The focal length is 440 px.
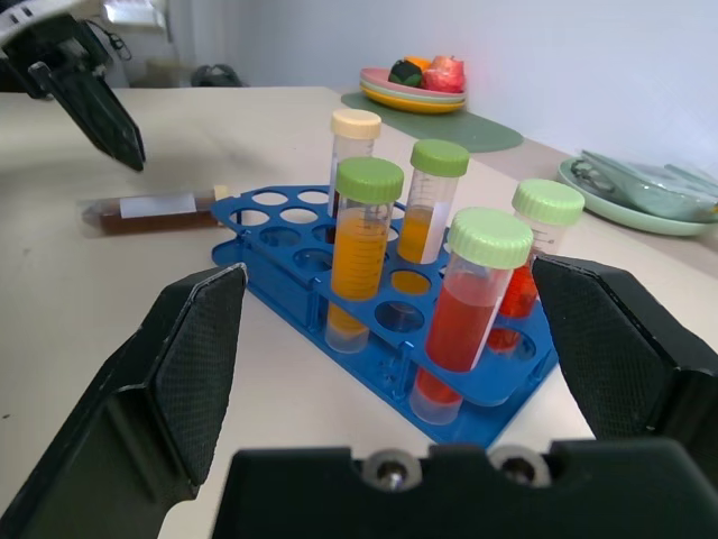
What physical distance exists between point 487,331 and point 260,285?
0.16 metres

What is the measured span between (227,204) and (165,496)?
0.901ft

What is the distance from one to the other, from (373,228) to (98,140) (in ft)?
0.65

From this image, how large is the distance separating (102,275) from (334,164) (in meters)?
0.18

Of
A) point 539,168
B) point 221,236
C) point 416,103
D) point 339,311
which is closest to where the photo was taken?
point 339,311

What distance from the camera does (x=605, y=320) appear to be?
0.07 metres

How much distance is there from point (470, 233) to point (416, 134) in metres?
0.55

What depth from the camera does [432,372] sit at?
21.2 cm

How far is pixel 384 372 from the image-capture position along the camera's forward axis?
0.26 m

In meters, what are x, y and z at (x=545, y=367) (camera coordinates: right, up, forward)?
(0.119, -0.061, 0.274)

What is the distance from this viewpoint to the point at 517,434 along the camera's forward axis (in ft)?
0.80

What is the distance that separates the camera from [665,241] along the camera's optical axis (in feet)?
1.56

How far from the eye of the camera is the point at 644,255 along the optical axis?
0.45 meters

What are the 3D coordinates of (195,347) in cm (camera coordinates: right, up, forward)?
(-2.6, -1.3, 7.3)

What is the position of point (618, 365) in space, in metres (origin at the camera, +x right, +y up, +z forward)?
(0.043, -0.016, 0.071)

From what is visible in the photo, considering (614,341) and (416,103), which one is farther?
(416,103)

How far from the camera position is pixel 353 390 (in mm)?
257

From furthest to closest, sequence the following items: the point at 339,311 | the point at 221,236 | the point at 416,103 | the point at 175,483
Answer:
the point at 416,103, the point at 221,236, the point at 339,311, the point at 175,483

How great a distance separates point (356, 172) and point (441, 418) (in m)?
0.14

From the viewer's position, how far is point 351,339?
0.869 ft

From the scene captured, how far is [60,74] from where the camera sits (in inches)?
10.62

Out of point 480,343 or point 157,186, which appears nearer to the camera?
point 480,343

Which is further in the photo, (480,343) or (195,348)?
(480,343)
